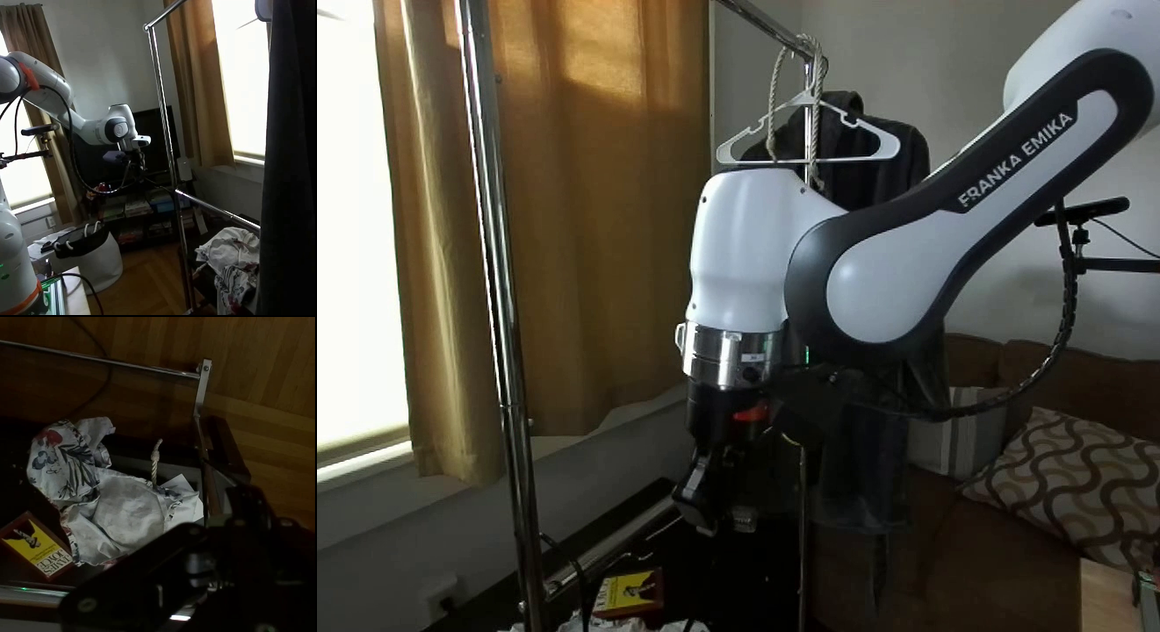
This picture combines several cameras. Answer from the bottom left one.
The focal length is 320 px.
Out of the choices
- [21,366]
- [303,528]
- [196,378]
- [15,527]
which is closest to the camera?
[303,528]

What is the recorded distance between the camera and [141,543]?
744 millimetres

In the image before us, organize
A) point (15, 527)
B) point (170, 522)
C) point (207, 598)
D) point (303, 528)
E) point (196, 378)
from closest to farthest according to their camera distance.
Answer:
point (207, 598) < point (303, 528) < point (170, 522) < point (15, 527) < point (196, 378)

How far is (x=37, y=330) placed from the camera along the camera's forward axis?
1.040 meters

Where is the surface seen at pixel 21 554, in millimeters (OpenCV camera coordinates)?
(-339, 199, 837)

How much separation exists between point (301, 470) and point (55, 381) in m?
0.965

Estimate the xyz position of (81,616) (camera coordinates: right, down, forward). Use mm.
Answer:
(-19, 36, 83)

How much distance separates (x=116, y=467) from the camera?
2.397 feet

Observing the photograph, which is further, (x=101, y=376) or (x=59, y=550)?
(x=101, y=376)

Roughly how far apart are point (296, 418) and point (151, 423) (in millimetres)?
531

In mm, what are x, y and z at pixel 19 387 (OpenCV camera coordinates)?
(-457, -291, 1116)

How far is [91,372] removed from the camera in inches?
42.68

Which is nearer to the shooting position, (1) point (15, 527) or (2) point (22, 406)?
(1) point (15, 527)

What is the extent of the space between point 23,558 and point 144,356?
0.703 meters

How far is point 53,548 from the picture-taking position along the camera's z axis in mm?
825

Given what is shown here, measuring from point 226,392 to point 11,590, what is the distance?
3.090ft

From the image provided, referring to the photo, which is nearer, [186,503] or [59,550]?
[186,503]

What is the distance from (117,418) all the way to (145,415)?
3.95 inches

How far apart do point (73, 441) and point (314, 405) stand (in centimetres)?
86.1

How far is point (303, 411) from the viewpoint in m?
1.121

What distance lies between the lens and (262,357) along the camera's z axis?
1.046 metres

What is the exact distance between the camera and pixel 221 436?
0.933 meters

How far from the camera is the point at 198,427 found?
93.0 centimetres
